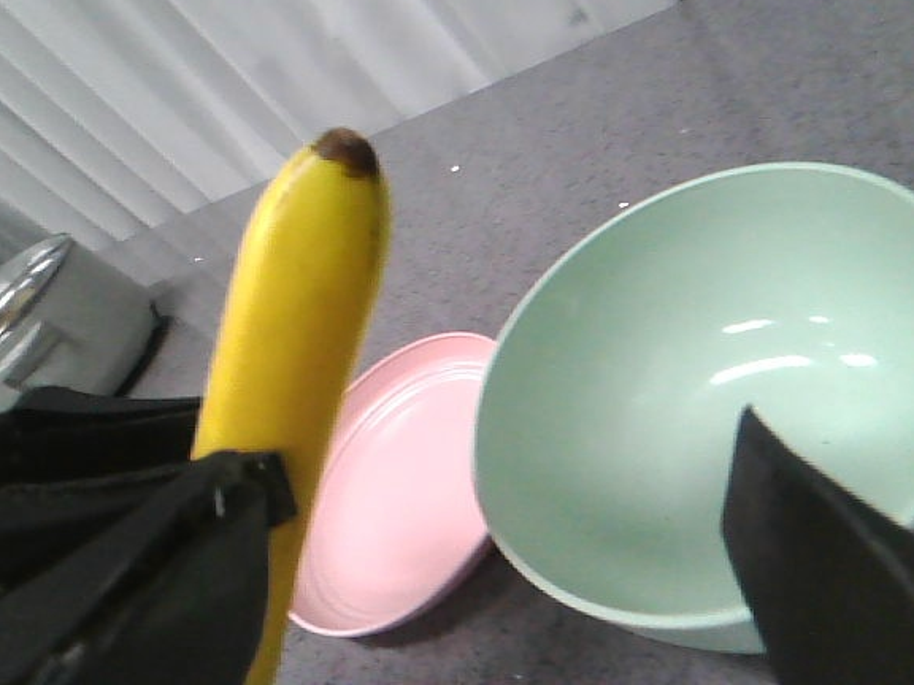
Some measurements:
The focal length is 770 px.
Would the banana be on the left or right hand side of a person facing the camera head-on?

right

For someone standing in front of the camera and facing it, is the banana to their right or left?

right

